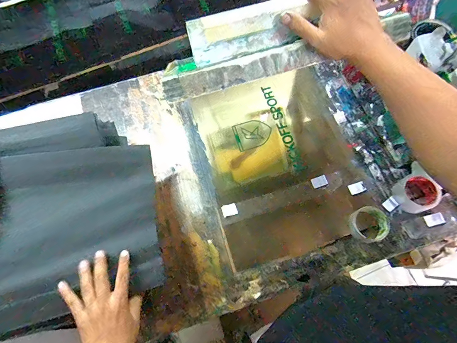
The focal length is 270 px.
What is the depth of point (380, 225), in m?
0.658
